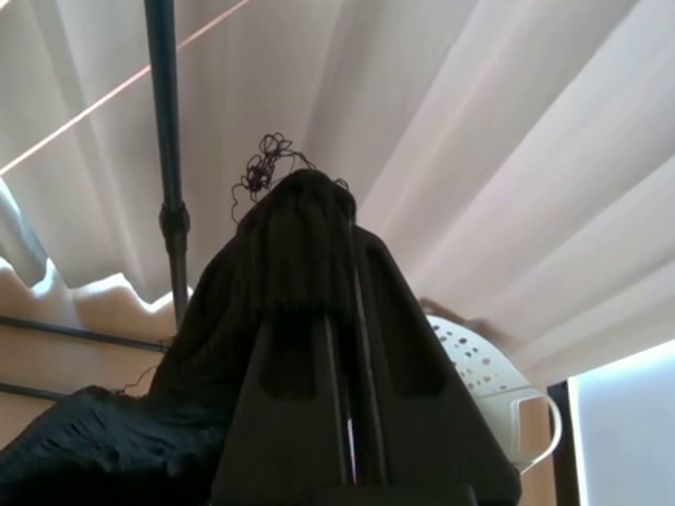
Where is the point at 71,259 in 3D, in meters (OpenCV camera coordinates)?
(-0.619, 0.016, 1.113)

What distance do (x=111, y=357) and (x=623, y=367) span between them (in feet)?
4.155

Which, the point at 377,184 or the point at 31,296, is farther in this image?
the point at 31,296

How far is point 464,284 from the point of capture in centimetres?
105.8

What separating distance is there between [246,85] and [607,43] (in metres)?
0.422

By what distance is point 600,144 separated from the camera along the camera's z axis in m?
0.675

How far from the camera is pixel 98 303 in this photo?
1283mm

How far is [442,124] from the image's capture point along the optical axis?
676mm

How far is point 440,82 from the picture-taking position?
59.5 centimetres

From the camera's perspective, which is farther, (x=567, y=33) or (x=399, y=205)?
(x=399, y=205)

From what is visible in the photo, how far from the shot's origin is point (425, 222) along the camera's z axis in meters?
0.877

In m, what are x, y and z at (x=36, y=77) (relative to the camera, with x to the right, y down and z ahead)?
(-0.434, -0.253, 0.686)

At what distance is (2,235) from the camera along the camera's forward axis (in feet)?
3.378

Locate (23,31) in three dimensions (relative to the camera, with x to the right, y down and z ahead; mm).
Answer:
(-407, -289, 617)

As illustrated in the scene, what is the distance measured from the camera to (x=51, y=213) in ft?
3.092

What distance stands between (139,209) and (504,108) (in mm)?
644

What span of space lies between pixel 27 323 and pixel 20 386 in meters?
0.163

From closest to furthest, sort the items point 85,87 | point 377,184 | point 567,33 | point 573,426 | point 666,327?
1. point 567,33
2. point 85,87
3. point 377,184
4. point 666,327
5. point 573,426

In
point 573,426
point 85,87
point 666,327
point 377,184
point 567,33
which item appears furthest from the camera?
point 573,426

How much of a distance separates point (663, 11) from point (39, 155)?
87.1cm

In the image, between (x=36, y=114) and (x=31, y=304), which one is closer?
(x=36, y=114)

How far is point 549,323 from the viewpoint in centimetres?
115.8

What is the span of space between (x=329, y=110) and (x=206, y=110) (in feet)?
0.578
